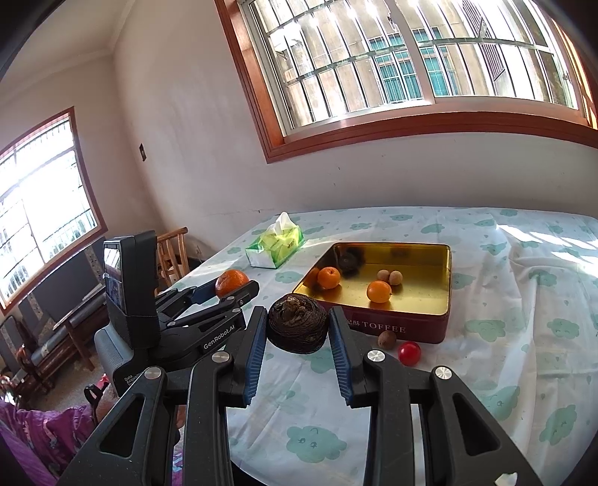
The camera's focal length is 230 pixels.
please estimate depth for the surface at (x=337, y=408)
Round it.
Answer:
0.21 metres
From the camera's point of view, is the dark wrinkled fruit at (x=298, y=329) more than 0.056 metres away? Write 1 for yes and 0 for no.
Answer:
1
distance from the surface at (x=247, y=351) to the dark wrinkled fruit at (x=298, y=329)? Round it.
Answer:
0.03 metres
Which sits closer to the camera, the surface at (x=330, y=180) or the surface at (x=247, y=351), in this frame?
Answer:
The surface at (x=247, y=351)
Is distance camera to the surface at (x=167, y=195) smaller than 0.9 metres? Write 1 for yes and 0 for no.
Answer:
0
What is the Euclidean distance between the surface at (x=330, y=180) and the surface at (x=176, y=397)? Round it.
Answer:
0.94 metres
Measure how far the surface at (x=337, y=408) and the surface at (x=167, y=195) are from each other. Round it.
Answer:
2.41 metres
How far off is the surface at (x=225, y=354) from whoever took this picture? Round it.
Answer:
0.08 metres
